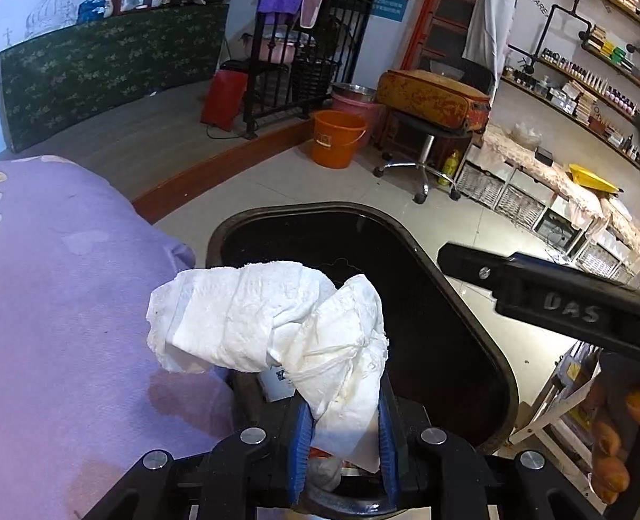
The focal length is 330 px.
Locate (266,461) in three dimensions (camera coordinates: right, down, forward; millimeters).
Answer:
(-14, 48, 67)

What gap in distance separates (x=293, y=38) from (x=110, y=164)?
3.392 feet

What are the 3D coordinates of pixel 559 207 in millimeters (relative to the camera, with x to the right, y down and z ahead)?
(1291, -329, 1411)

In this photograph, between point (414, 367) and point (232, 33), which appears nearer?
point (414, 367)

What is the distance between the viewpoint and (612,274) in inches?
52.96

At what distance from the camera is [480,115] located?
4.221ft

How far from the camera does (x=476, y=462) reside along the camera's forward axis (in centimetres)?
5.7

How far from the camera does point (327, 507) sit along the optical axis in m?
0.131

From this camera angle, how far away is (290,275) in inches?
4.16

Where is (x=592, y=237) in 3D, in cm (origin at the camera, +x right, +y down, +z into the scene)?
(149.1, -17.5, 133.3)

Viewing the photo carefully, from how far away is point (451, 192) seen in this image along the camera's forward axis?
1647 mm

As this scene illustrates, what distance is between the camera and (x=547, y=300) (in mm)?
93

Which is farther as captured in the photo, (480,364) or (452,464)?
(480,364)

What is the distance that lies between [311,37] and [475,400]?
1807 mm

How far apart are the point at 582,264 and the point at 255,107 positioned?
2.025 meters

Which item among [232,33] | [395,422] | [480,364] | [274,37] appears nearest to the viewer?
[395,422]

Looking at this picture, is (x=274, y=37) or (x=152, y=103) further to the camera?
(x=152, y=103)

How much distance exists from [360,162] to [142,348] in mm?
1758

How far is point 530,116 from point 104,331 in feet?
6.862

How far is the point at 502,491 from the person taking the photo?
0.171 ft

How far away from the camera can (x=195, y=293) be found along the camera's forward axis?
112mm

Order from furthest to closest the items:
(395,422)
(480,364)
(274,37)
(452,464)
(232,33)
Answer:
(232,33), (274,37), (480,364), (395,422), (452,464)

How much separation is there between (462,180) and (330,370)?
1850 millimetres
